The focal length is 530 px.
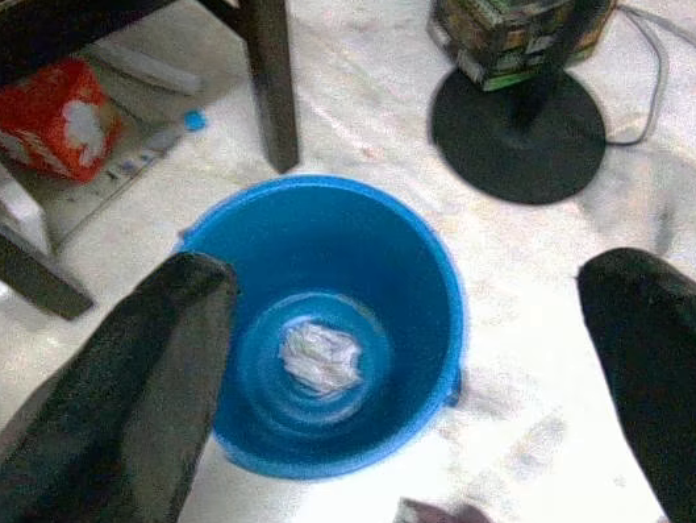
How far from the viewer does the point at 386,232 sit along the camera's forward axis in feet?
1.80

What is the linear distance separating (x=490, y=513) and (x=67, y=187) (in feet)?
2.35

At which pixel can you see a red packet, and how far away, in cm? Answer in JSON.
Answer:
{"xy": [44, 116], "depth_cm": 66.4}

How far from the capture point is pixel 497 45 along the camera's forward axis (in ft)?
2.54

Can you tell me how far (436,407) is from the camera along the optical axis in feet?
1.47

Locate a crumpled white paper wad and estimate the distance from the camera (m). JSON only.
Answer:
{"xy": [321, 357], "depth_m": 0.689}

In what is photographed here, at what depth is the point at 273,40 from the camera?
0.57m

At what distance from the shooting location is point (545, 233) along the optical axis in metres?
0.79

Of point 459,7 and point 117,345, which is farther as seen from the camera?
point 459,7

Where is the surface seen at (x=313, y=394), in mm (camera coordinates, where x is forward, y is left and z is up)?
(693, 43, -169)

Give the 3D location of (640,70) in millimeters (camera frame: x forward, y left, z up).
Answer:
(908, -515, 336)

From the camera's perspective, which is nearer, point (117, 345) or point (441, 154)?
point (117, 345)

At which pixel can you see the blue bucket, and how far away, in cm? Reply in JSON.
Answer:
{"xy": [326, 322], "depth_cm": 72.7}

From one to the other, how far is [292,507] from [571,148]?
651 mm

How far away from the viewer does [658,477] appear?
80 millimetres

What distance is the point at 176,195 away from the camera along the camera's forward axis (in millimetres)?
794

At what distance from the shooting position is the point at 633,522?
656 millimetres

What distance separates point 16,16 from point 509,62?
0.67 meters

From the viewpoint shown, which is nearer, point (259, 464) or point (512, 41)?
point (259, 464)

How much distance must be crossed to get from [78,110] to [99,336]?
73.1 centimetres
